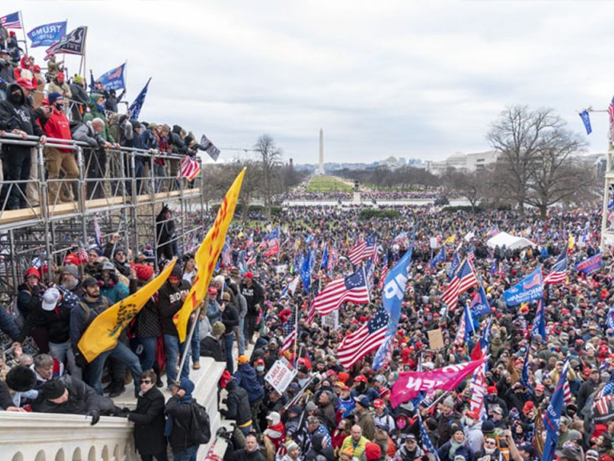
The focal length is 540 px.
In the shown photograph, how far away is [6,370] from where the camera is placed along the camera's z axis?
5232 millimetres

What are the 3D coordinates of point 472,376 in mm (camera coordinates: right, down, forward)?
(2724, 2404, 9031)

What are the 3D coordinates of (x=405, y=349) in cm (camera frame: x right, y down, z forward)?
(226, 273, 1250)

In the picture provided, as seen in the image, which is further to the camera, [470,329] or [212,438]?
[470,329]

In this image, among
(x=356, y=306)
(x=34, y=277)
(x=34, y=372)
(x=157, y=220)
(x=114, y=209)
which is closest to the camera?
(x=34, y=372)

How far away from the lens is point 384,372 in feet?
35.8

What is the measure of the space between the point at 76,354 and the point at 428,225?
43.7m

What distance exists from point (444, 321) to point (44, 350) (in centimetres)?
1137

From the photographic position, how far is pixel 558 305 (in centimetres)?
1749

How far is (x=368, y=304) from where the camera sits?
57.0ft

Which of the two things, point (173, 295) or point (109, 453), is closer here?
point (109, 453)

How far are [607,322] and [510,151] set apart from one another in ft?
146

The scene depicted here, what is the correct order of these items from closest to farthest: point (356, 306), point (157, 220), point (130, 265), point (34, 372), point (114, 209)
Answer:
point (34, 372) < point (130, 265) < point (114, 209) < point (157, 220) < point (356, 306)

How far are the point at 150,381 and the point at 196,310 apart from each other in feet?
3.13

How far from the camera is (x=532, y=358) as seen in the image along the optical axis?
11.4 metres

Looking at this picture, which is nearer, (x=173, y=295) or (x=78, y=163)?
(x=173, y=295)

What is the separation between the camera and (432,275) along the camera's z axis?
23.4 metres

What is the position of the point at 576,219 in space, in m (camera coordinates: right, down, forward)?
(25.67, -1.03, 52.80)

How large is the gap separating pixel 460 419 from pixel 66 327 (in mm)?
5621

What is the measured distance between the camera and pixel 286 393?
9.42m

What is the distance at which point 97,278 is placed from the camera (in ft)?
23.0

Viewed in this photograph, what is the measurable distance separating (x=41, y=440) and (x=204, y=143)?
11633mm

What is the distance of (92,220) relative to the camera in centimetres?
1317
